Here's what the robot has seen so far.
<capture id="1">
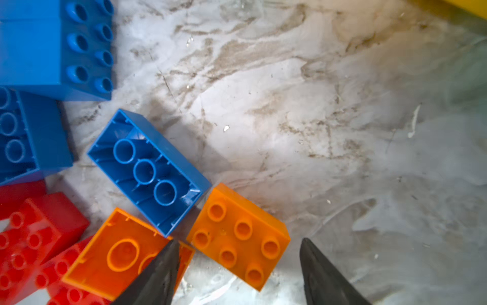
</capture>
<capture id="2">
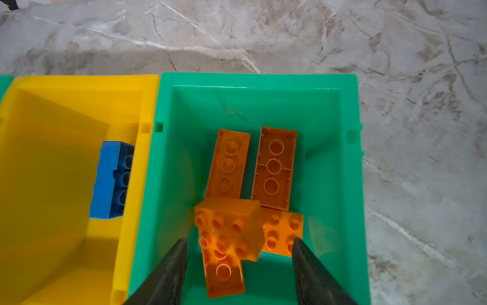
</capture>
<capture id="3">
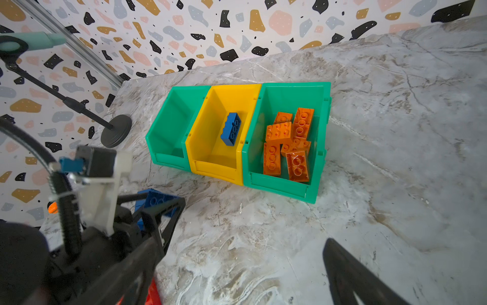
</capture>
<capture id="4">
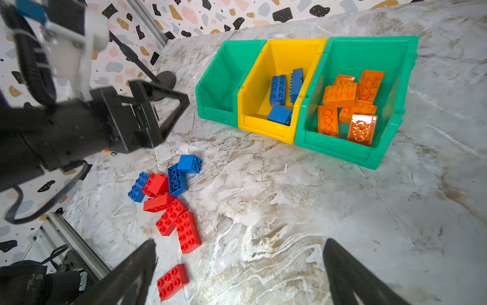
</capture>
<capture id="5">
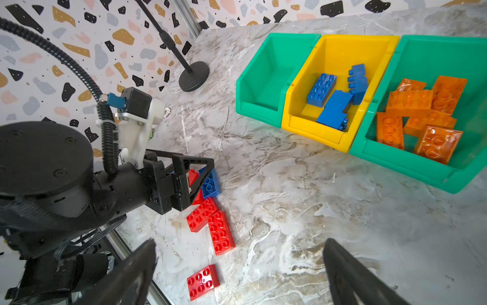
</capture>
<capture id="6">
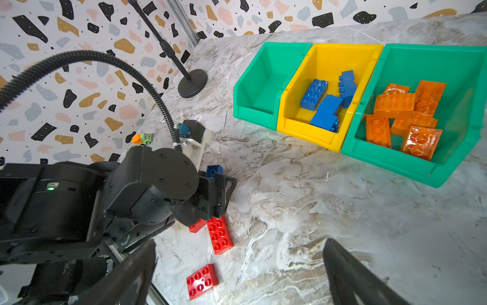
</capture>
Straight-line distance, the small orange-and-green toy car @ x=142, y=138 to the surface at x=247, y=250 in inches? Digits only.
17.3
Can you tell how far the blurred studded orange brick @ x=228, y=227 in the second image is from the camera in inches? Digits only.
4.3
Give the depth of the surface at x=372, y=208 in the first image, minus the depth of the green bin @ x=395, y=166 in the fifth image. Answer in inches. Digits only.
-5.2
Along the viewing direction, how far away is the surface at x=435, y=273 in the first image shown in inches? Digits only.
3.9
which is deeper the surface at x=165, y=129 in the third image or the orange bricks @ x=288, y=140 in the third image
surface at x=165, y=129 in the third image
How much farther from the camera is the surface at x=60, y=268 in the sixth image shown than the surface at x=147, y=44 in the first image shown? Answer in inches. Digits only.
7.5
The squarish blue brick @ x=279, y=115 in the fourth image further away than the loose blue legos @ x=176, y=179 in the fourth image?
no
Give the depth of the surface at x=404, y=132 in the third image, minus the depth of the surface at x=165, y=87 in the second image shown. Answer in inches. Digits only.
6.8
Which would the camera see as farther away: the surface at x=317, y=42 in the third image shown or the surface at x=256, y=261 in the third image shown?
surface at x=317, y=42 in the third image shown
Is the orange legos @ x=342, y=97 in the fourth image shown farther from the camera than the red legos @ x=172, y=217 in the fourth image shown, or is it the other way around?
red legos
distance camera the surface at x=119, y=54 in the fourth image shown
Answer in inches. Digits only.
25.1
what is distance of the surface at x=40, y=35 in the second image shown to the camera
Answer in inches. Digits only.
9.5
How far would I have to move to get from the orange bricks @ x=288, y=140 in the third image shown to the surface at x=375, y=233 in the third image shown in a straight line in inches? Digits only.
7.0
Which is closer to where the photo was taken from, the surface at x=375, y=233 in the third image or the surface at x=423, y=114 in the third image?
surface at x=375, y=233 in the third image
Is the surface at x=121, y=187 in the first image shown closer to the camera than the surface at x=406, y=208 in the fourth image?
yes
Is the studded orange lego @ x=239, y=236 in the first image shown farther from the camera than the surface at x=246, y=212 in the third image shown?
no
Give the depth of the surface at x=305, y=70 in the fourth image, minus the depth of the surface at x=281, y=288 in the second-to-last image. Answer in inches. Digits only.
4.2
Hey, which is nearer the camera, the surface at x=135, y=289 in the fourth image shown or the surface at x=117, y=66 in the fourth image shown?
surface at x=135, y=289 in the fourth image shown
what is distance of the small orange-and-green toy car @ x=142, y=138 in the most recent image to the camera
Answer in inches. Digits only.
20.9
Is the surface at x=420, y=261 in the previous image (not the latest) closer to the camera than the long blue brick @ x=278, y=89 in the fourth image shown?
yes
